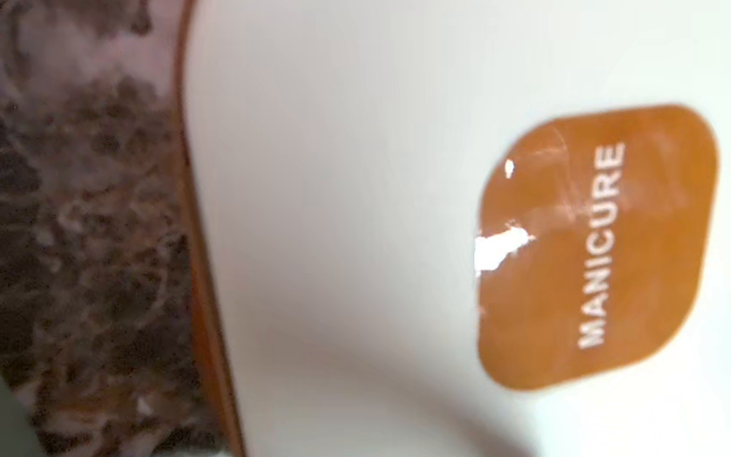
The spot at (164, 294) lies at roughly 4 inches from the camera.
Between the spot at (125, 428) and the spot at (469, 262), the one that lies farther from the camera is the spot at (125, 428).
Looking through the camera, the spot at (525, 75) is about 3 inches away.
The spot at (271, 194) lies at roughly 3 inches from the camera.
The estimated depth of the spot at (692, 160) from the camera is 3 inches.
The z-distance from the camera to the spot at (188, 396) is 4 inches.
